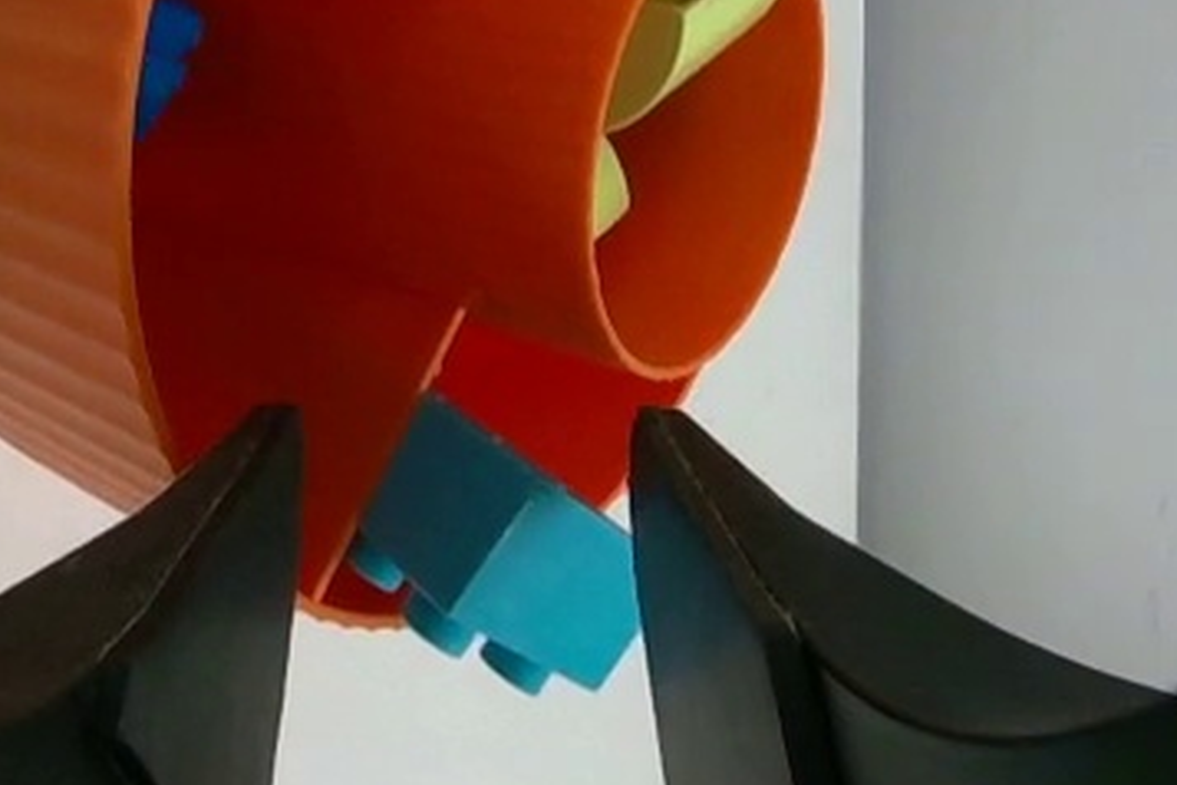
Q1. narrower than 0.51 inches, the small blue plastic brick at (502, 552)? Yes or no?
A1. no

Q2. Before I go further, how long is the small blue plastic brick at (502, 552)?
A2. ~1.5 inches

